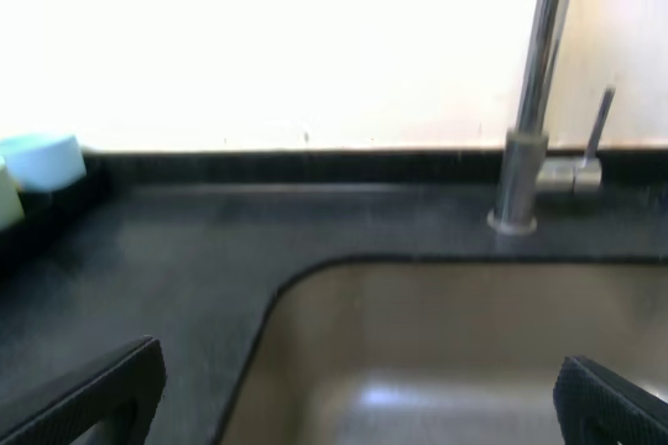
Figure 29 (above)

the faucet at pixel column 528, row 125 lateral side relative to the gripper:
right
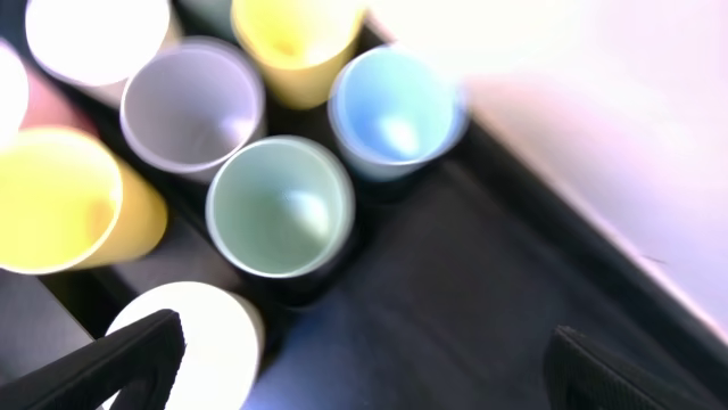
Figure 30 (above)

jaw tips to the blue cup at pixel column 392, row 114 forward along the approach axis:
0.18 metres
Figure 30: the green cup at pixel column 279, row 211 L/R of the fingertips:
left
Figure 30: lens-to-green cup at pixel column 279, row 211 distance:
0.26 metres
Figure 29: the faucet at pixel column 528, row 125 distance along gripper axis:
0.28 metres
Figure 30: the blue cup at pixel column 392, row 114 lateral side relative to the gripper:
right
